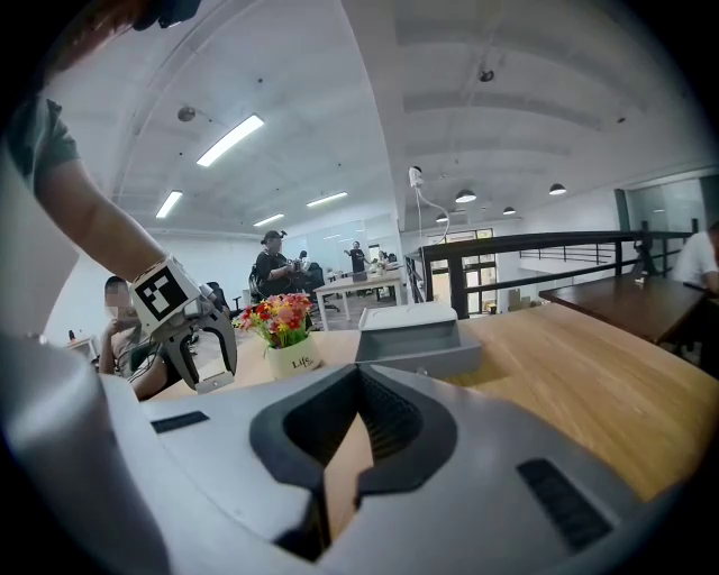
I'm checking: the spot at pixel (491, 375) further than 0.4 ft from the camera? Yes
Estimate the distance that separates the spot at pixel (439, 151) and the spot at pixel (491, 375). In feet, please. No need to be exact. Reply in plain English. Close to 16 ft.
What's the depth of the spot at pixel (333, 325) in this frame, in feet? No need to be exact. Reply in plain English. It's roughly 10 ft from the lens.
